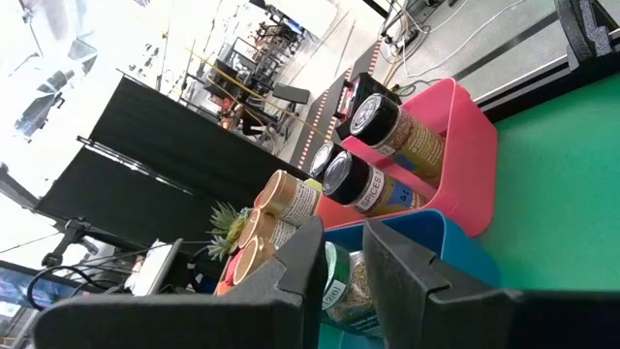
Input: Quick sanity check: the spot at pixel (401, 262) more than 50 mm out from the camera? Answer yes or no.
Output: Yes.
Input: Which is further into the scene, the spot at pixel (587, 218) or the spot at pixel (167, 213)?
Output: spot at pixel (167, 213)
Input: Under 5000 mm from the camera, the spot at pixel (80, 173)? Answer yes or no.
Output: Yes.
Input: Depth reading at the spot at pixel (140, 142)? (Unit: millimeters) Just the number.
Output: 2145
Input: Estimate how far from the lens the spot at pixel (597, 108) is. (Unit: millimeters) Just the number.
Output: 213
